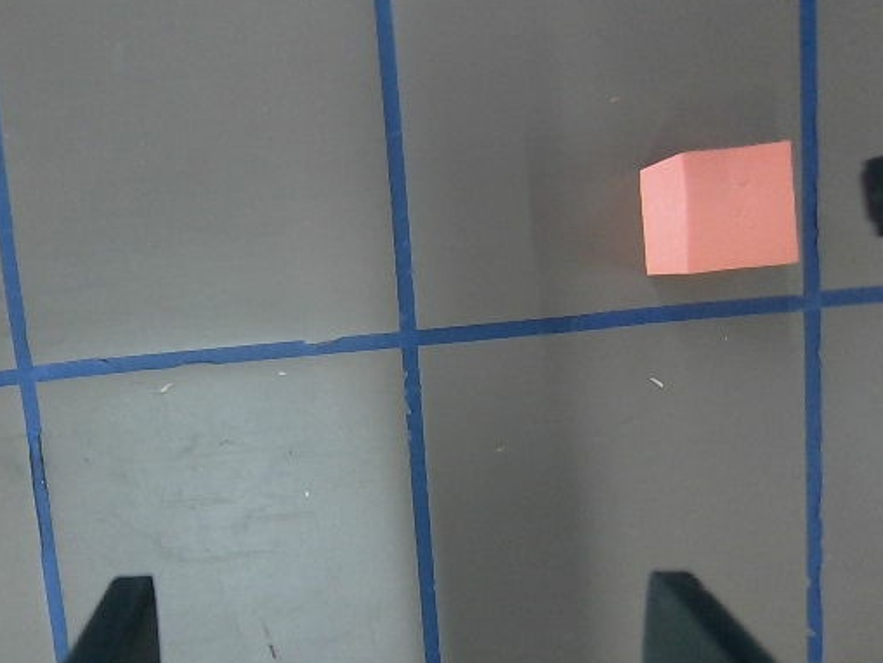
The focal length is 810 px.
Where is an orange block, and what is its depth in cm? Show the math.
Location: (715, 205)
Endpoints: (643, 216), (793, 202)
Apparent size = √((793 - 643)² + (216 - 202)²) = 151 px
Physical size ≈ 7.9 cm
Depth = focal length × physical size / apparent size = 810 × 7.9 / 151 = 42.4 cm
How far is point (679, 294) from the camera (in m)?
0.48
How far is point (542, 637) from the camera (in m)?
0.52
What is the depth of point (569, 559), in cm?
50.8
